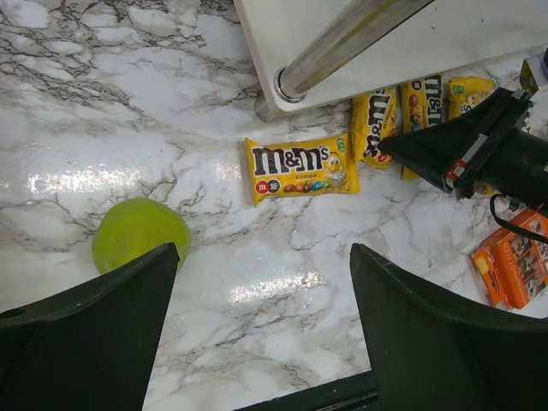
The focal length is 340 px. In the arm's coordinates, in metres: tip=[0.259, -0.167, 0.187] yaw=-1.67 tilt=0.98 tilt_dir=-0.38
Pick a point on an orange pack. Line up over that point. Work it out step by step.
Orange pack: at (510, 261)
Going straight down, the gripper lands at: (198, 238)
Error right in the image: about 0.395 m
Error up in the image: about -0.036 m
Image right, in the arm's axes = (cos(yaw), sin(yaw)) = (cos(-1.67), sin(-1.67)) = (-0.099, -0.995)
Image up, in the arm's axes = (-sin(yaw), cos(yaw)) = (0.995, -0.099)
Move = error right * image right + error up * image up = 0.395 * (-0.099, -0.995) + (-0.036) * (0.995, -0.099) = (-0.075, -0.389) m
Target = tip + move = (0.259, -0.167) + (-0.075, -0.389) = (0.184, -0.556) m
Distance to move = sqrt((-0.075)^2 + (-0.389)^2) = 0.396 m
Lined up to begin with (within 0.02 m)? 0.396 >= 0.02, so no
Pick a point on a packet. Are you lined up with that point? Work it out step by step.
Packet: at (312, 167)
Going straight down, the gripper lands at: (198, 238)
Error right in the image: about 0.105 m
Error up in the image: about 0.069 m
Image right, in the arm's axes = (cos(yaw), sin(yaw)) = (cos(-1.67), sin(-1.67)) = (-0.099, -0.995)
Image up, in the arm's axes = (-sin(yaw), cos(yaw)) = (0.995, -0.099)
Move = error right * image right + error up * image up = 0.105 * (-0.099, -0.995) + 0.069 * (0.995, -0.099) = (0.058, -0.111) m
Target = tip + move = (0.259, -0.167) + (0.058, -0.111) = (0.317, -0.278) m
Distance to move = sqrt(0.058^2 + (-0.111)^2) = 0.125 m
Lined up (within 0.02 m)? 0.125 >= 0.02, so no
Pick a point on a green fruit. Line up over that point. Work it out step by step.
Green fruit: at (139, 224)
Going straight down, the gripper lands at: (198, 238)
Error right in the image: about -0.051 m
Error up in the image: about 0.012 m
Image right, in the arm's axes = (cos(yaw), sin(yaw)) = (cos(-1.67), sin(-1.67)) = (-0.099, -0.995)
Image up, in the arm's axes = (-sin(yaw), cos(yaw)) = (0.995, -0.099)
Move = error right * image right + error up * image up = -0.051 * (-0.099, -0.995) + 0.012 * (0.995, -0.099) = (0.017, 0.050) m
Target = tip + move = (0.259, -0.167) + (0.017, 0.050) = (0.276, -0.117) m
Distance to move = sqrt(0.017^2 + 0.050^2) = 0.053 m
Lined up to begin with (within 0.02 m)? 0.053 >= 0.02, so no
